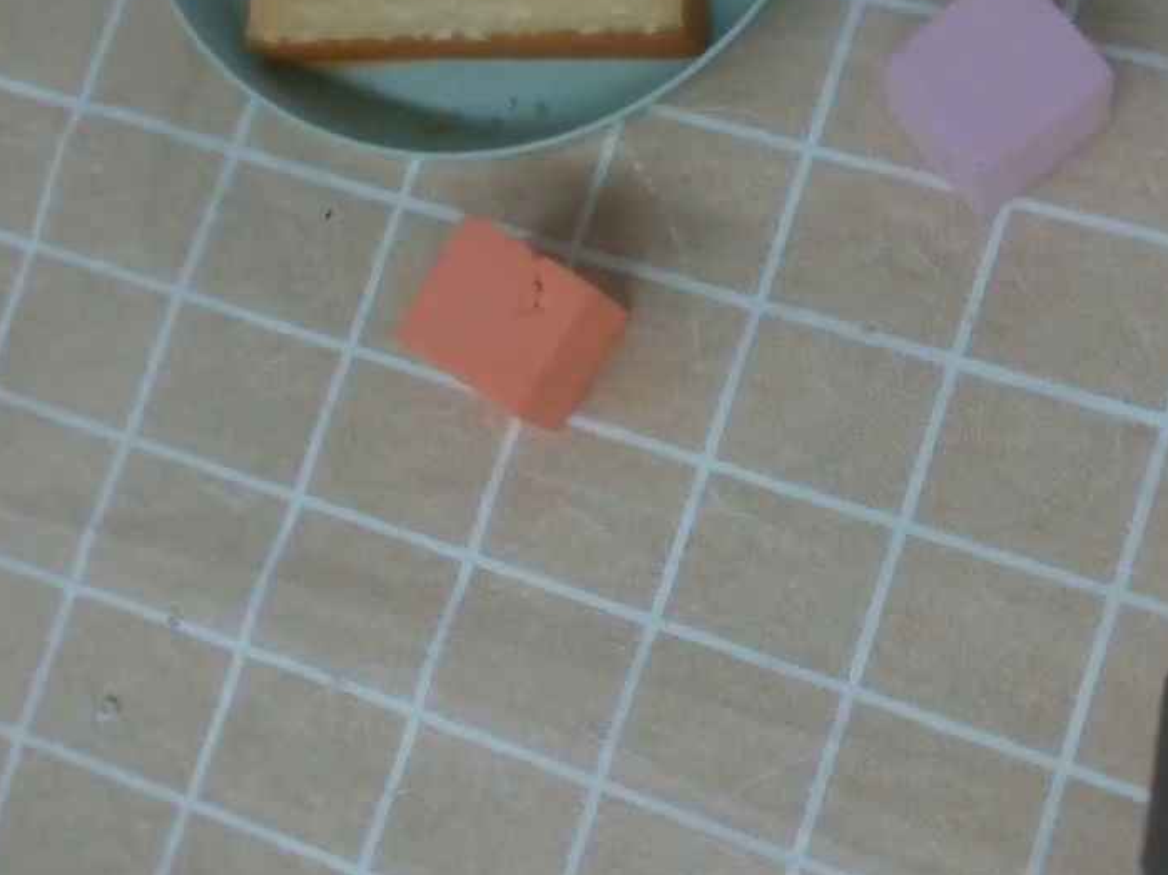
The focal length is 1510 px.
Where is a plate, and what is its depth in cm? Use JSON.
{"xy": [435, 109], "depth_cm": 38.5}
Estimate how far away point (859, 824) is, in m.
0.339
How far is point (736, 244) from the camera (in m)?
0.364
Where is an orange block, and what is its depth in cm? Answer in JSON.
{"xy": [510, 323], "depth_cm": 33.8}
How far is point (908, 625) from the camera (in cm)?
34.3
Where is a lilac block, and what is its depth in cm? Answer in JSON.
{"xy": [1000, 84], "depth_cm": 32.1}
